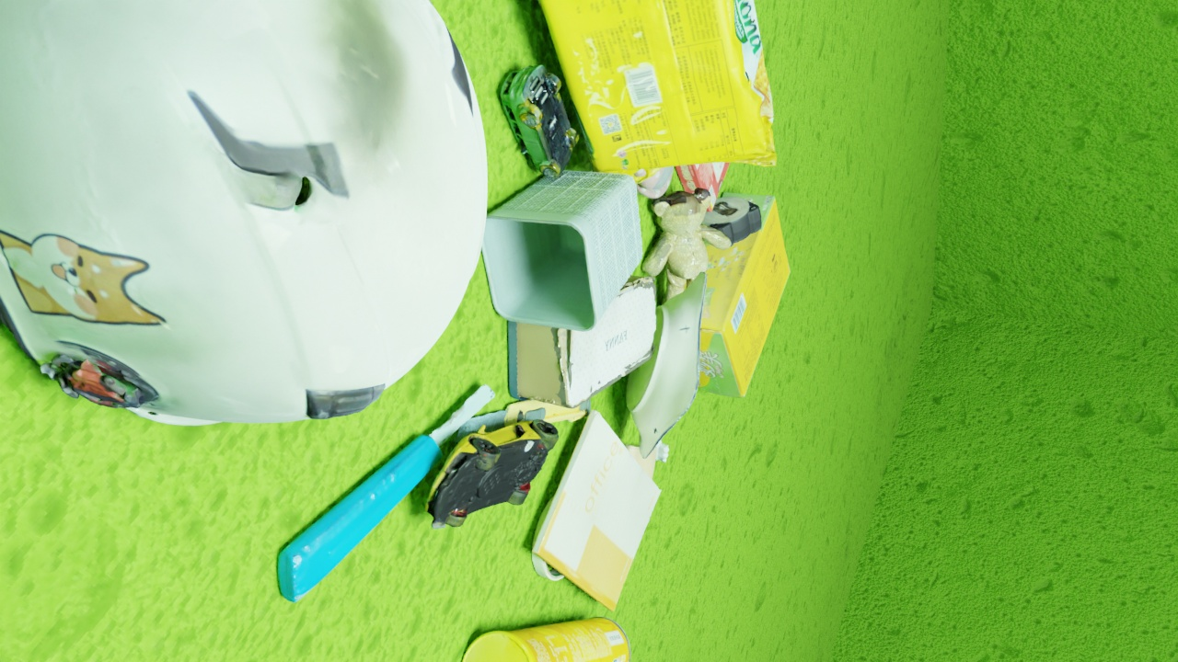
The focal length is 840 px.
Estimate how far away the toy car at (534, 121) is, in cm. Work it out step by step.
Edges: (520, 69), (557, 177)
Actual size ≈ 8.7 cm
Size in the image = √((557 − 520)² + (177 − 69)²) = 114 px
Distance = focal length × actual size / size in the image = 840 × 8.7 / 114 = 64.1 cm
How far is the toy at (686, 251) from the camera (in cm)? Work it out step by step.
Edges: (642, 268), (713, 205)
Actual size ≈ 10.2 cm
Size in the image = √((713 − 642)² + (268 − 205)²) = 95 px
Distance = focal length × actual size / size in the image = 840 × 10.2 / 95 = 90.2 cm
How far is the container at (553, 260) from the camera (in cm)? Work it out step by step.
Edges: (483, 250), (643, 250)
Actual size ≈ 12.5 cm
Size in the image = 643 − 483 = 160 px
Distance = focal length × actual size / size in the image = 840 × 12.5 / 160 = 65.6 cm
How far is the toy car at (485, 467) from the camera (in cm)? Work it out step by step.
Edges: (431, 488), (555, 443)
Actual size ≈ 10.1 cm
Size in the image = √((555 − 431)² + (488 − 443)²) = 132 px
Distance = focal length × actual size / size in the image = 840 × 10.1 / 132 = 64.3 cm
